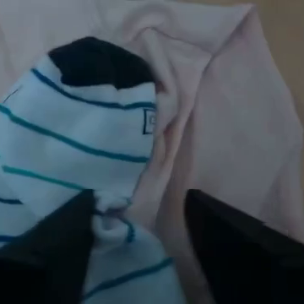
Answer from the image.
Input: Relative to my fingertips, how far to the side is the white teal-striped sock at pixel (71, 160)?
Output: That's 2.7 cm to the left.
